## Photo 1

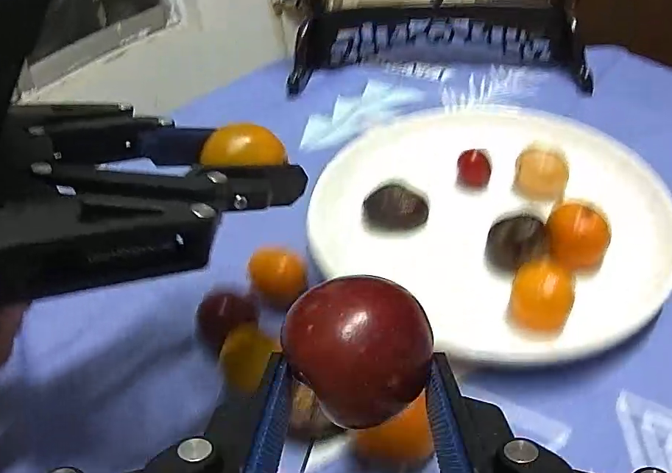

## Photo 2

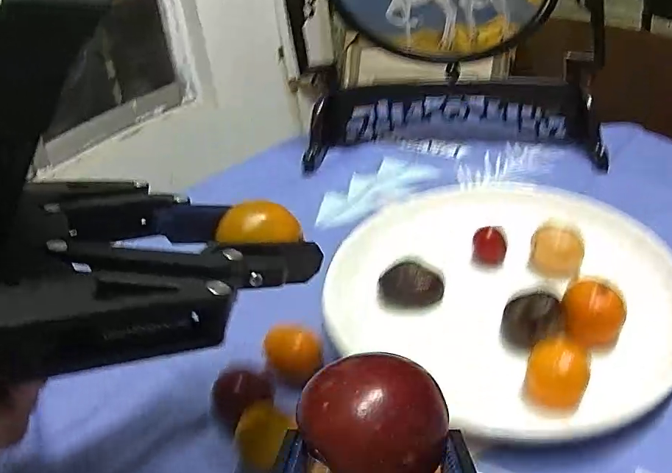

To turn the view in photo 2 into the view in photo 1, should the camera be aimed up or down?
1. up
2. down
2
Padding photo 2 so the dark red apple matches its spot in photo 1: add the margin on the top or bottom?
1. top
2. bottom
2
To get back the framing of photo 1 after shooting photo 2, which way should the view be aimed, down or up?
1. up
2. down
2
